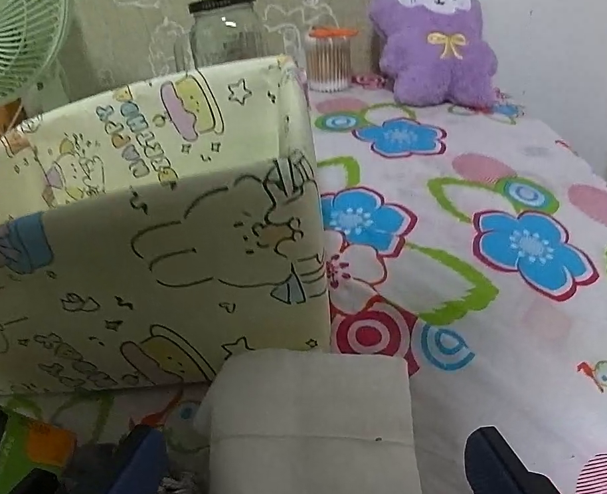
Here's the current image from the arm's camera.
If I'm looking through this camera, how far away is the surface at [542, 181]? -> 28.1 cm
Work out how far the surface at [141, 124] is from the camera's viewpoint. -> 22.8 cm
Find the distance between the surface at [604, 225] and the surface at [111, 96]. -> 33.4 cm
